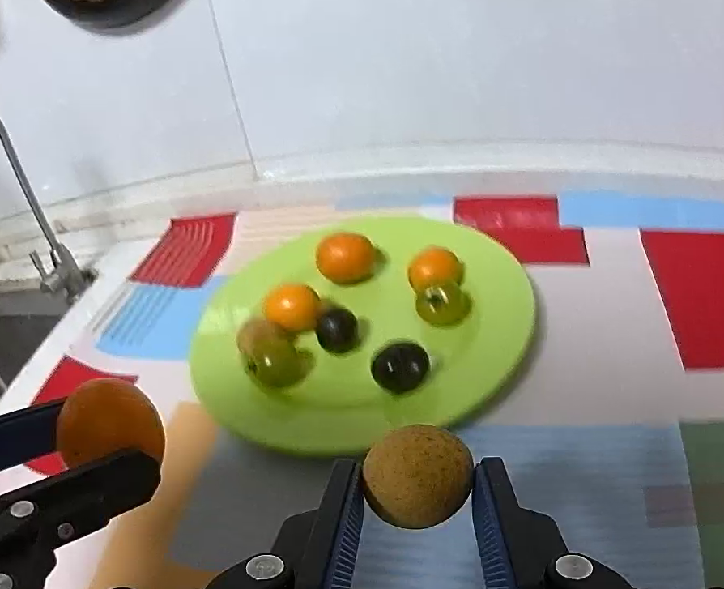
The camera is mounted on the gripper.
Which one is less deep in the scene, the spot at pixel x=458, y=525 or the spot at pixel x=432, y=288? the spot at pixel x=458, y=525
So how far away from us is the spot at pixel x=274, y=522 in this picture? approximately 219 mm
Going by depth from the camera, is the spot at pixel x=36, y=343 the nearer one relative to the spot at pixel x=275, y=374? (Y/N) N
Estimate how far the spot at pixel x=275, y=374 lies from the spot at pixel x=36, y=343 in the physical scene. approximately 335 mm
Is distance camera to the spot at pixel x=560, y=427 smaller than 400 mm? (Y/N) Y
